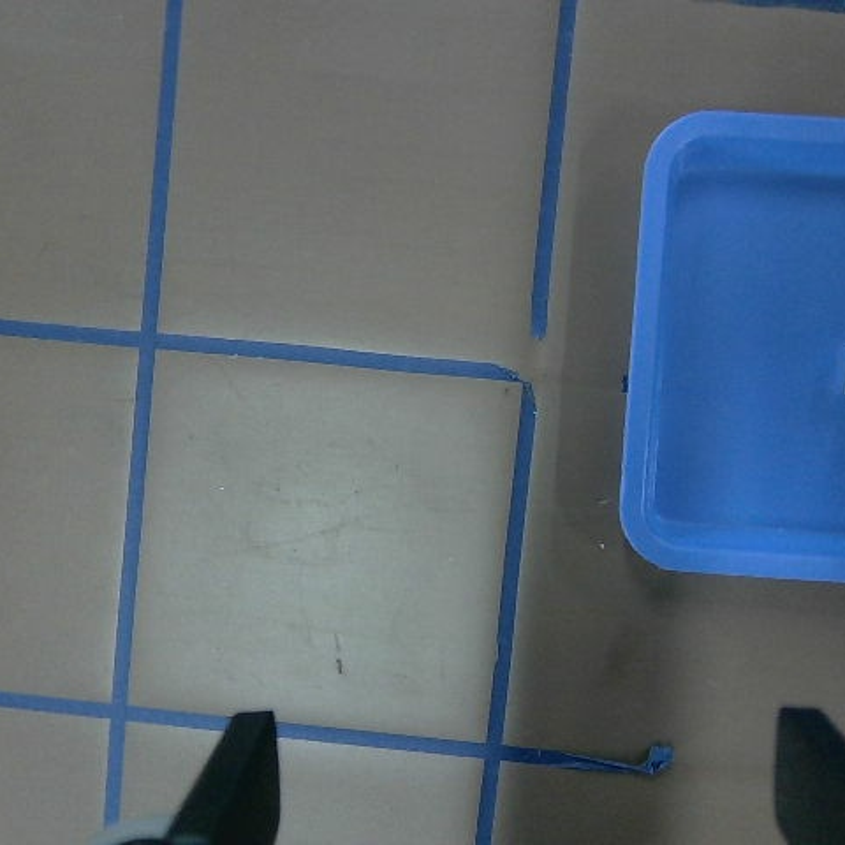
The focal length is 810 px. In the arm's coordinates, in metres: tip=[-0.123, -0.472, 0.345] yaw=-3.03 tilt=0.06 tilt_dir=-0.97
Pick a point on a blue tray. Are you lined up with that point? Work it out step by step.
Blue tray: at (801, 238)
Going straight down, the gripper lands at: (504, 489)
Error right in the picture ≈ 0.182 m
Error up in the picture ≈ 0.152 m
Picture right, in the arm's axes = (cos(yaw), sin(yaw)) = (cos(-3.03), sin(-3.03)) = (-0.994, -0.111)
Picture up, in the arm's axes = (-sin(yaw), cos(yaw)) = (0.111, -0.994)
Move = error right · picture right + error up · picture up = 0.182 · (-0.994, -0.111) + 0.152 · (0.111, -0.994) = (-0.164, -0.171) m
New position = tip + move = (-0.123, -0.472) + (-0.164, -0.171) = (-0.287, -0.643) m
Length of the move = √((-0.164)² + (-0.171)²) = 0.237 m
Lined up (within 0.02 m)? 0.237 ≥ 0.02, so no
